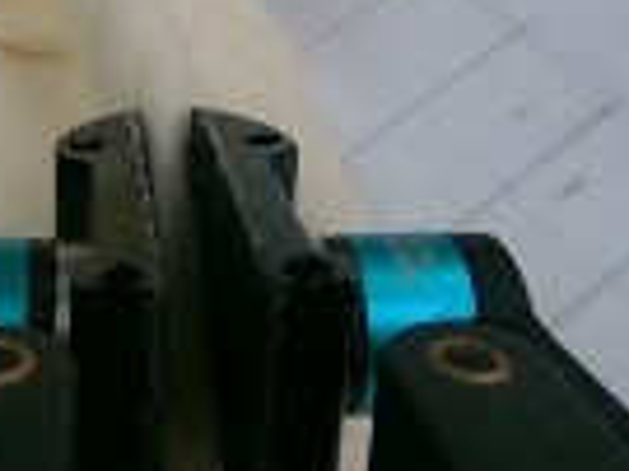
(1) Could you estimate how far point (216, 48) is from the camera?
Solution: 14.1 cm
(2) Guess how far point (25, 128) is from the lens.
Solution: 15.6 cm
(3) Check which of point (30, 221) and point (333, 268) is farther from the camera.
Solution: point (30, 221)
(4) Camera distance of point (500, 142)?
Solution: 17.5 cm
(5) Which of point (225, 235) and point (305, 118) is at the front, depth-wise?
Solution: point (225, 235)
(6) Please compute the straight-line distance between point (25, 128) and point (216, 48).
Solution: 3.7 cm
